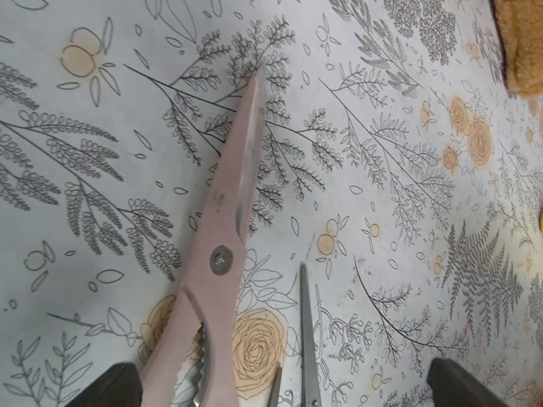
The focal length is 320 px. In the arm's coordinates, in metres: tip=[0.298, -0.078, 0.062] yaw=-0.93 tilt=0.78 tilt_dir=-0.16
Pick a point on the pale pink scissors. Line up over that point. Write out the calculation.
Pale pink scissors: at (214, 265)
Going straight down, the gripper lands at: (214, 329)
Offset right in the image ≈ -0.001 m
Offset up in the image ≈ 0.024 m
Image right, in the arm's axes = (cos(yaw), sin(yaw)) = (cos(-0.93), sin(-0.93)) = (0.598, -0.802)
Image up, in the arm's axes = (-sin(yaw), cos(yaw)) = (0.802, 0.598)
Move = offset right · image right + offset up · image up = -0.001 · (0.598, -0.802) + 0.024 · (0.802, 0.598) = (0.019, 0.015) m
Target = tip + move = (0.298, -0.078) + (0.019, 0.015) = (0.317, -0.063) m
Distance to move = √(0.019² + 0.015²) = 0.024 m
Lined up before the move (within 0.02 m)? 0.024 ≥ 0.02, so no
